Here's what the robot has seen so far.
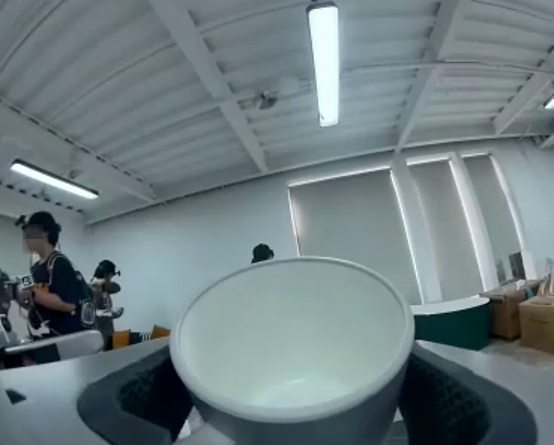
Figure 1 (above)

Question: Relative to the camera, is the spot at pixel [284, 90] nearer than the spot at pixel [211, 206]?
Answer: yes

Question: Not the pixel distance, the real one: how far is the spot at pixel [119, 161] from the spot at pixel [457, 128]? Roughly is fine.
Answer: 5.3 m

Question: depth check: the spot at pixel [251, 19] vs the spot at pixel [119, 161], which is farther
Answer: the spot at pixel [119, 161]

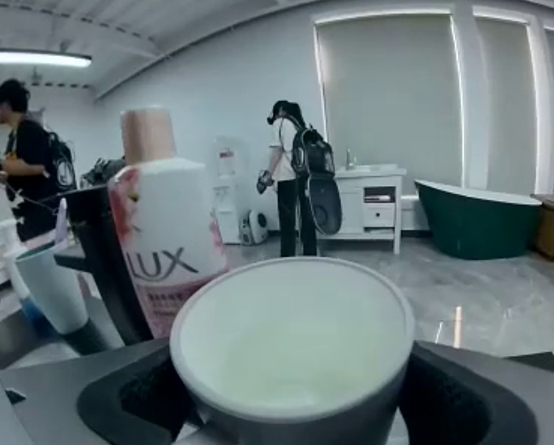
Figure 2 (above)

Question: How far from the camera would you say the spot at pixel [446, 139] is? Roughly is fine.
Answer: 2.3 m

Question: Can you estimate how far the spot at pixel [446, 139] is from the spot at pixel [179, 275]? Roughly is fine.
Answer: 3.2 m

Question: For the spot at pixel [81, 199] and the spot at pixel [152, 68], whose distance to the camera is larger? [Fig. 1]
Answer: the spot at pixel [81, 199]

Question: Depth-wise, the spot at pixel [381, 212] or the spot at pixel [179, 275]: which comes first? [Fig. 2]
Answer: the spot at pixel [179, 275]

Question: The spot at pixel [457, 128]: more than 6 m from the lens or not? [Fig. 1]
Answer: no

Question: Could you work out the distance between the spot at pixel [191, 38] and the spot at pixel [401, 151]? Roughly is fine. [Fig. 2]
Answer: 3.3 m

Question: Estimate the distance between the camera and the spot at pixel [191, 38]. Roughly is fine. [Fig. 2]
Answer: 2.7 m

